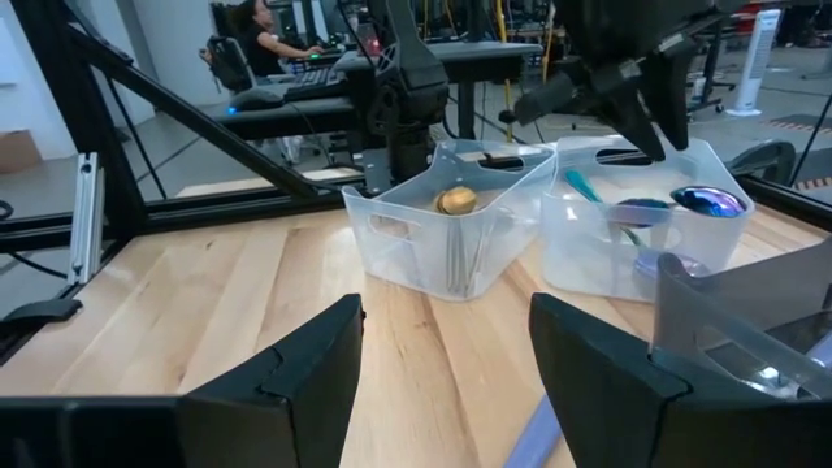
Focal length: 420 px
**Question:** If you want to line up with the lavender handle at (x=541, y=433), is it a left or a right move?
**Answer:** right

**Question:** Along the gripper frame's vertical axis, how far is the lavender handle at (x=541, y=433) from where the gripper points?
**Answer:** down 12.3 cm

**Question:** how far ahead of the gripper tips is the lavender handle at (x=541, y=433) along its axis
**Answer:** approx. 7.7 cm

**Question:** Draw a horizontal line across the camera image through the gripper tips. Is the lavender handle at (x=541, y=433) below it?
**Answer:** yes

